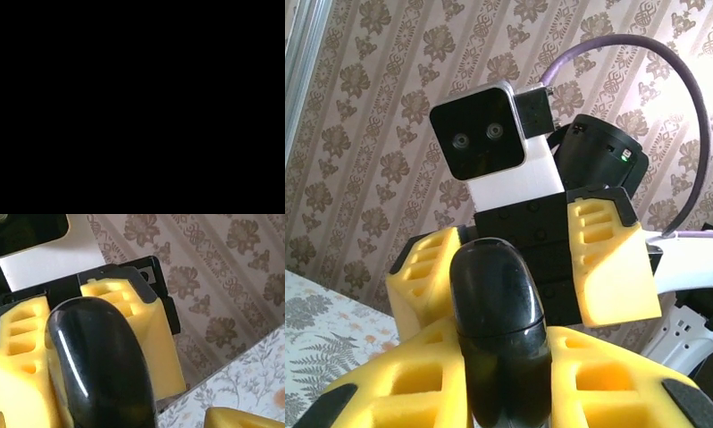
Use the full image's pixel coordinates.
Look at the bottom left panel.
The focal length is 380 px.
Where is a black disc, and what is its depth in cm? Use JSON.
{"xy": [103, 389], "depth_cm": 8.7}
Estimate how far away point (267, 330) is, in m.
0.772
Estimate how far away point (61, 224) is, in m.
0.176
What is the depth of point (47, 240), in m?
0.178
